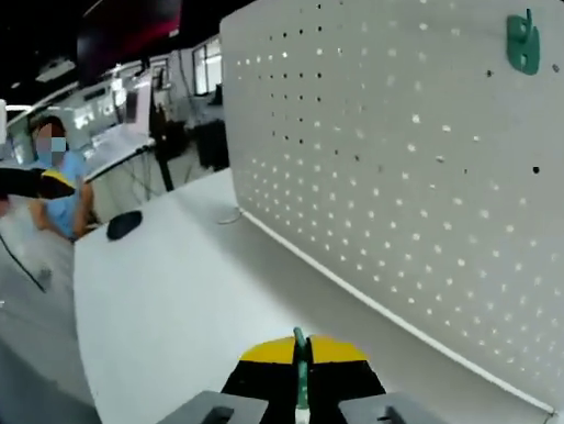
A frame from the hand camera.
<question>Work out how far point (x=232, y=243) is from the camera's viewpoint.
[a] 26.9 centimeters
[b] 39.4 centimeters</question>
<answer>[b]</answer>
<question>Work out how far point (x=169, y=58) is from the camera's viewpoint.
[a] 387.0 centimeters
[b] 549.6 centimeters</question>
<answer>[a]</answer>
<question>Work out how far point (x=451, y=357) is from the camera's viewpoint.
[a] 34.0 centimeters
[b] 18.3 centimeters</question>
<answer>[b]</answer>
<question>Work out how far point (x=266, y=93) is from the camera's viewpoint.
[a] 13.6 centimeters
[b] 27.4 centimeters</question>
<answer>[b]</answer>
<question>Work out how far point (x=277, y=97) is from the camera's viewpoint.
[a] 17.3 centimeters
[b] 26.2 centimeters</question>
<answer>[b]</answer>
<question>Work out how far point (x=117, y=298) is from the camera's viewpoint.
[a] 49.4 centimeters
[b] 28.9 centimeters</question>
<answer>[b]</answer>
